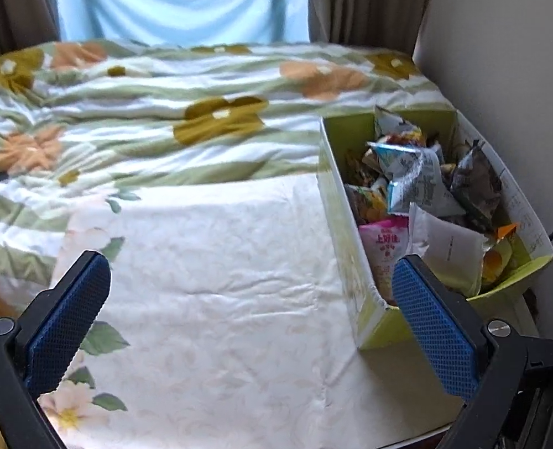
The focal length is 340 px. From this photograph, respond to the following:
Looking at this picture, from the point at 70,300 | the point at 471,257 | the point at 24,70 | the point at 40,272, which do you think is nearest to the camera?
the point at 70,300

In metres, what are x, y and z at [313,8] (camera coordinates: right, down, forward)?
(0.187, -0.971, 1.322)

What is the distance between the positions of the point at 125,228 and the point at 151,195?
81mm

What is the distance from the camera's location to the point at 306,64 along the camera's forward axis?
1.100 meters

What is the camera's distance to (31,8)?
3.220 ft

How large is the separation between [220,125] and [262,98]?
0.191m

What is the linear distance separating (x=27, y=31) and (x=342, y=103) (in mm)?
1437

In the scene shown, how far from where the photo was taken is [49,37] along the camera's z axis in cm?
113.2

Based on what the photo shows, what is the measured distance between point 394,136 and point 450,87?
3.481 feet

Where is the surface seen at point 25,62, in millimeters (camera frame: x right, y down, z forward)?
(-976, -583, 940)

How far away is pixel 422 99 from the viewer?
1076 mm

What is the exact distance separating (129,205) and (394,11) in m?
1.495

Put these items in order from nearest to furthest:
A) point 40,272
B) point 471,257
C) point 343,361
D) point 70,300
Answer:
point 70,300, point 471,257, point 343,361, point 40,272

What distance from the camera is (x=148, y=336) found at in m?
0.394

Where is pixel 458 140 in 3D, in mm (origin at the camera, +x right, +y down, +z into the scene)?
(315, -131, 514)

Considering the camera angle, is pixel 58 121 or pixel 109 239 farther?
pixel 58 121

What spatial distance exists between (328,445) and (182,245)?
335 mm

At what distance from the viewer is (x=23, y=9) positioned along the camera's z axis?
38.12 inches

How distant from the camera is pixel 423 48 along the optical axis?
138.0 centimetres

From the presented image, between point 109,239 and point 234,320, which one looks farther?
point 109,239

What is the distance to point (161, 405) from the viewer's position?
341 mm

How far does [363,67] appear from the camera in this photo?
122.3cm
